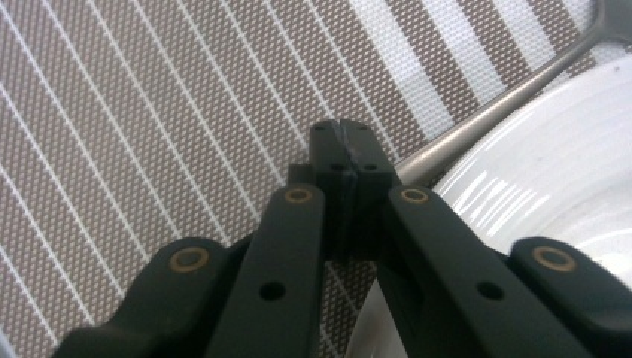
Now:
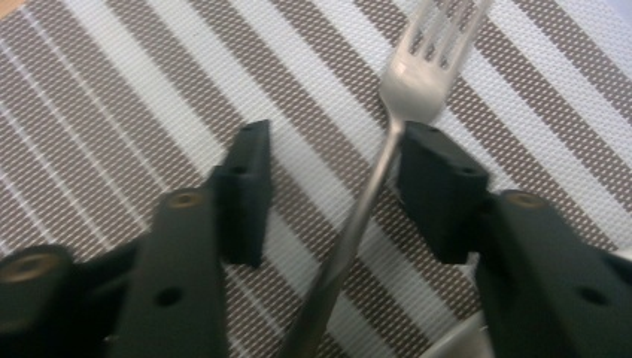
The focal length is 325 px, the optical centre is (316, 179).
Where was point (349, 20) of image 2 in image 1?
out of view
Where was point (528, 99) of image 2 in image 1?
out of view
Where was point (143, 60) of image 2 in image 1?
out of view
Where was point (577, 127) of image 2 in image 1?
out of view
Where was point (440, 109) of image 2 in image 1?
out of view
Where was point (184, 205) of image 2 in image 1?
on the gripper
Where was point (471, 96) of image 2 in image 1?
out of view
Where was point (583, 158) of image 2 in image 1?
out of view
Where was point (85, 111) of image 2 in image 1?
out of view
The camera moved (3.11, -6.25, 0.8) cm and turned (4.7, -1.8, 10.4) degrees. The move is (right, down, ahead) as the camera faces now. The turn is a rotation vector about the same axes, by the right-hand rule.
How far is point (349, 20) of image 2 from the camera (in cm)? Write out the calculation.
In image 1: out of view, so can't triangulate
Estimated depth ≈ 11.2 cm
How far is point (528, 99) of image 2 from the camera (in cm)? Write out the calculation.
In image 1: out of view, so can't triangulate
Estimated depth ≈ 11.1 cm
